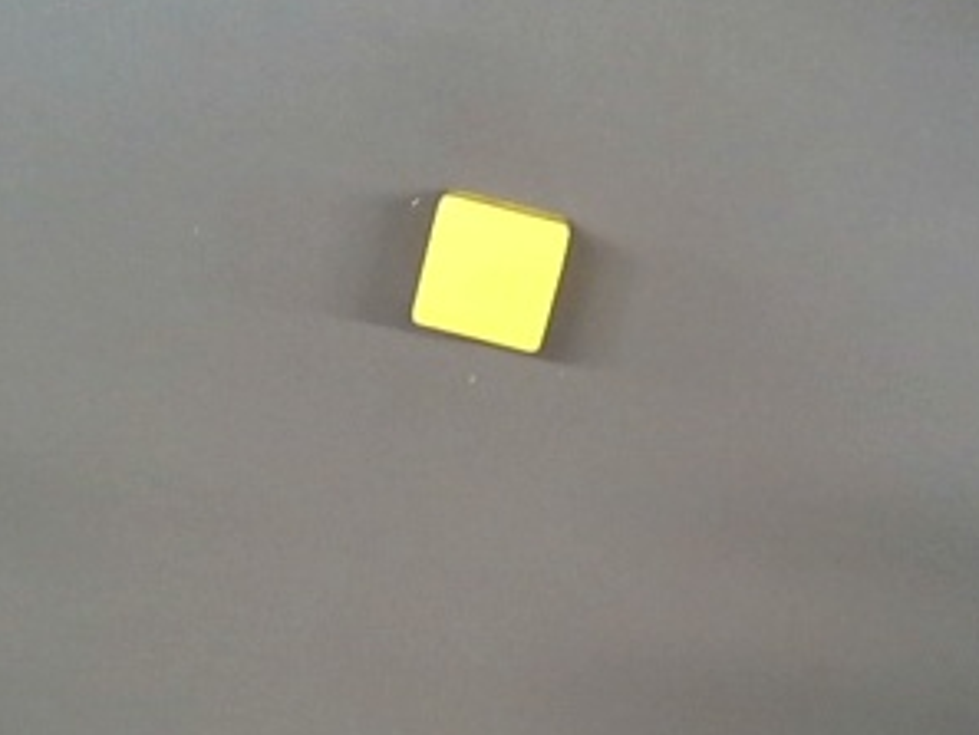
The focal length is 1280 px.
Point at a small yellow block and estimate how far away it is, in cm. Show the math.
Position in the image: (492, 258)
Edge pixels: (425, 254), (556, 287)
Span in pixels = √((556 − 425)² + (287 − 254)²) = 135 px
True span ≈ 5.0 cm
Depth = focal length × true span ÷ span in pixels = 1280 × 5.0 ÷ 135 = 47.4 cm
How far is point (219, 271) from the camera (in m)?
0.53
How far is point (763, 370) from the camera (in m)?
0.53
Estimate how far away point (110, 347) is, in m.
0.54
